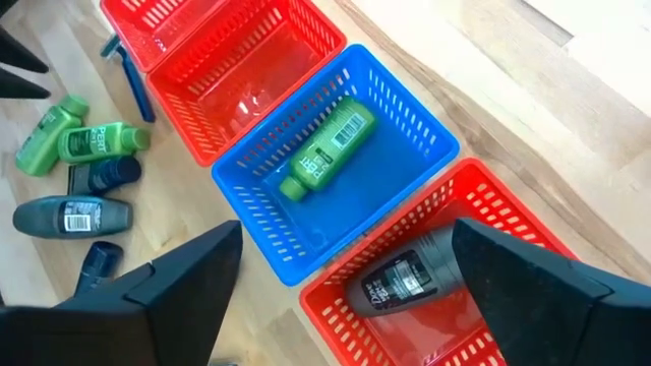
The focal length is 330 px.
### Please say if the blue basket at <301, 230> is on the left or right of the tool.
left

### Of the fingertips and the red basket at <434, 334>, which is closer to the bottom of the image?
the red basket at <434, 334>

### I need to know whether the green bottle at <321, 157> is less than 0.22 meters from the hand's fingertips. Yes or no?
yes

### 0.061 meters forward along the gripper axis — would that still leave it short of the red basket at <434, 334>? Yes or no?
yes

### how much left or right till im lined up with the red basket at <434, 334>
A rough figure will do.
right by 0.07 meters

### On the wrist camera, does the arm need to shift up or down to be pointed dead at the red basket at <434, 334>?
down

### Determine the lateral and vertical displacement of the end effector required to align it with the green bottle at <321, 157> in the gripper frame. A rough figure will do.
left by 0.01 meters, then down by 0.02 meters

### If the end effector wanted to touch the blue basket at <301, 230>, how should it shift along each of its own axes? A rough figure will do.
left by 0.03 meters, then down by 0.09 meters, then forward by 0.16 meters

